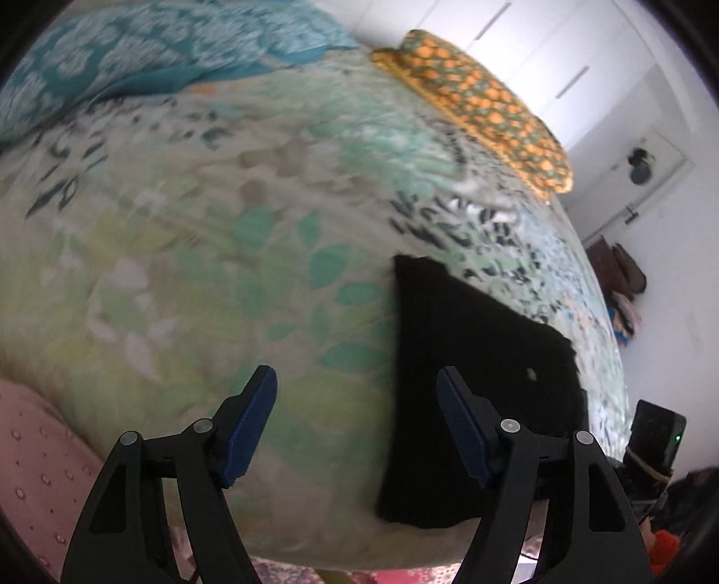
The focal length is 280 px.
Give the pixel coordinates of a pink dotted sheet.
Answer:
(41, 472)

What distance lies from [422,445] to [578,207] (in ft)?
11.72

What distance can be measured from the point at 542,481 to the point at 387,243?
0.914 ft

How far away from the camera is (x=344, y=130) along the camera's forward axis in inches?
16.03

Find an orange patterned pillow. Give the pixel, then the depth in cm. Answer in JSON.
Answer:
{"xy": [485, 112], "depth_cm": 78.7}

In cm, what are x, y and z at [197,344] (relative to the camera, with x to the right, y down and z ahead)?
(-10.4, 3.1, 15.8)

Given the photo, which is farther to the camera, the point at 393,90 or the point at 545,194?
the point at 545,194

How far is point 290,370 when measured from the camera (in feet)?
0.59

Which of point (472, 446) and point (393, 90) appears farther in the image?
point (393, 90)

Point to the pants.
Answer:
[472, 382]

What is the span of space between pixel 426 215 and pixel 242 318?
31.2cm

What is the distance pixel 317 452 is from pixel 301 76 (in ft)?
2.24

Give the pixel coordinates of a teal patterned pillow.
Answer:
(135, 59)

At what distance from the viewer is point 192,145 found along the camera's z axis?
0.802 feet

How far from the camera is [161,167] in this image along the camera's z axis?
20.9cm

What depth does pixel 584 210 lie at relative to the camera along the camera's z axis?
224.8 centimetres

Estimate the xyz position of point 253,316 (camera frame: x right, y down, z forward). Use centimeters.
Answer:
(-7.3, 1.4, 18.8)

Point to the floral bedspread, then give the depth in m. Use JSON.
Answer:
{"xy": [202, 234], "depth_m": 0.201}

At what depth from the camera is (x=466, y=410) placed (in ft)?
0.27

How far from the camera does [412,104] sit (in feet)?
2.44

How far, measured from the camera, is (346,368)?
202 millimetres
